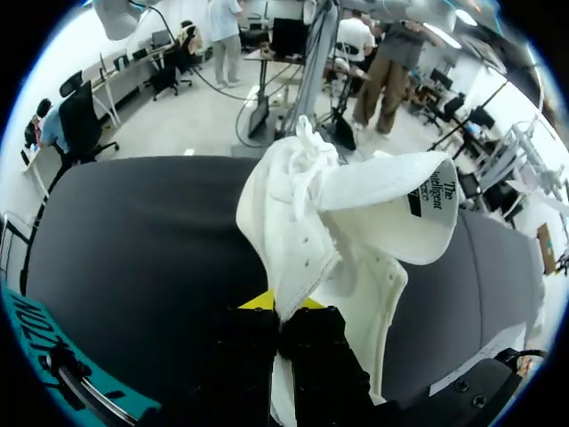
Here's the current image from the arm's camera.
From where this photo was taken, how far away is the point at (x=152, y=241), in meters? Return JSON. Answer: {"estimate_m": 0.218}
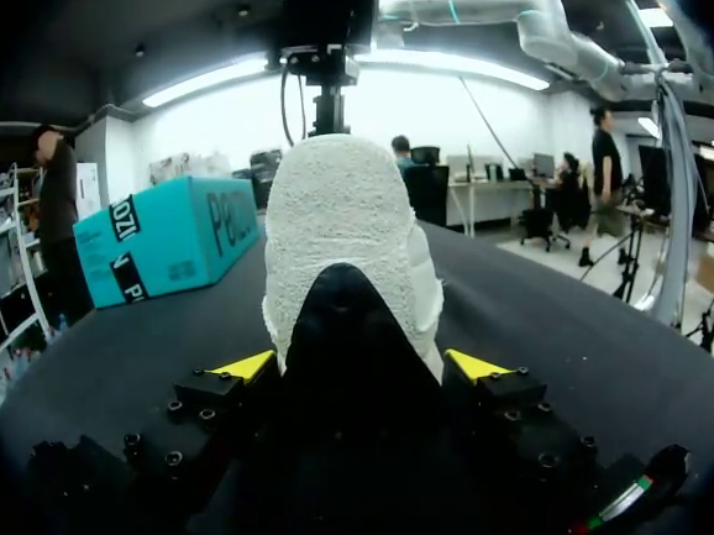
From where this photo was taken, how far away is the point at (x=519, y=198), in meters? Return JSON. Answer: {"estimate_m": 3.498}
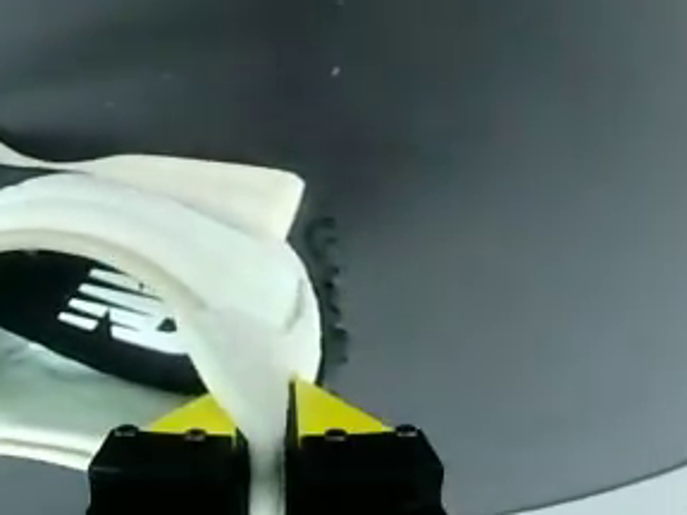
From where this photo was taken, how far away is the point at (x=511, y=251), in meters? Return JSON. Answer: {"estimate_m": 0.206}
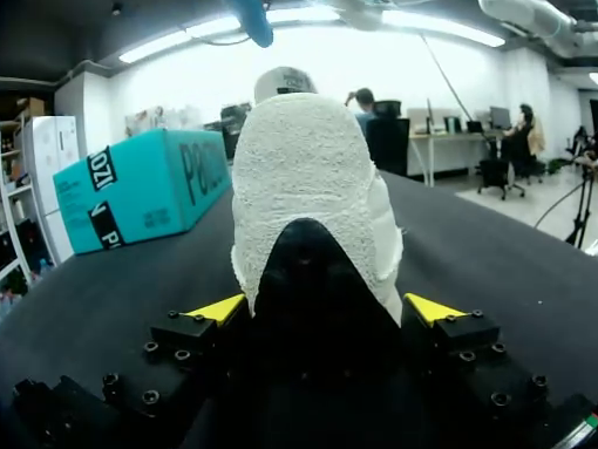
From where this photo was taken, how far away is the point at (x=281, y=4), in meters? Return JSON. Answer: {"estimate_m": 2.032}
